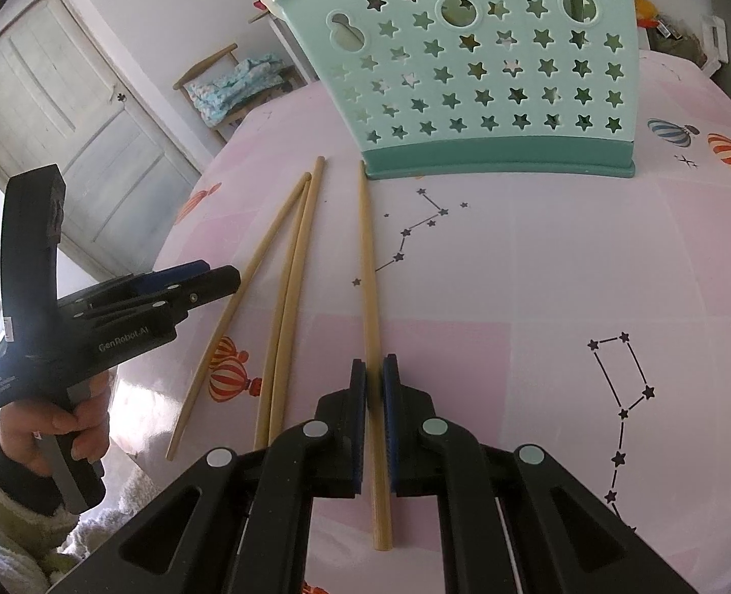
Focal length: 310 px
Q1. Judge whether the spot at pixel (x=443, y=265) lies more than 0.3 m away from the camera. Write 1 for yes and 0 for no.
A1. 0

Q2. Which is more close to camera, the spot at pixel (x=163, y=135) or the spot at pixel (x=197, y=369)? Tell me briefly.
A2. The spot at pixel (x=197, y=369), I think.

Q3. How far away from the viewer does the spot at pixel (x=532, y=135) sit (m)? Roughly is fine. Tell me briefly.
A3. Estimated at 0.14 m.

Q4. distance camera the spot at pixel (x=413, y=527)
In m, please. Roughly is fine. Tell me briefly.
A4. Looks like 0.09 m.

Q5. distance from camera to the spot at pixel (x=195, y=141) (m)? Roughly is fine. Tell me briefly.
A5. Its depth is about 1.31 m.

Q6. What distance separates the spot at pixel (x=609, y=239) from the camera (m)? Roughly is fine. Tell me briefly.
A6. About 0.12 m from the camera.

